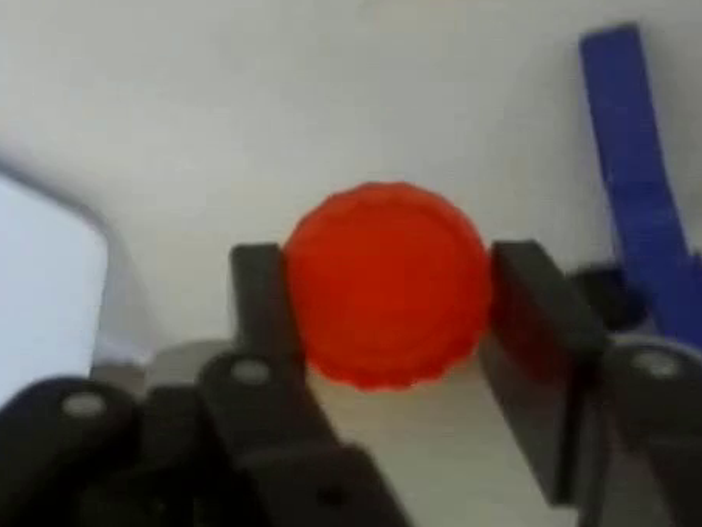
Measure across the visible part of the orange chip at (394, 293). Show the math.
Physical size: about 2.9 cm
Endpoints: (367, 185), (417, 383)
Size in pixels = sqrt((417 - 367)^2 + (383 - 185)^2) = 204 px
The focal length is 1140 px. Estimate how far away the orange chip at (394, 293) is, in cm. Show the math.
Depth = focal length * physical size / size in pixels = 1140 * 2.9 / 204 = 16.2 cm
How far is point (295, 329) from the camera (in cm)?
14.1
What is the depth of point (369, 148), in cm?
34.0
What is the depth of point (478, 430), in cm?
41.8
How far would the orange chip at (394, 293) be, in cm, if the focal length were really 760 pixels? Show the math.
Depth = focal length * physical size / size in pixels = 760 * 2.9 / 204 = 10.8 cm
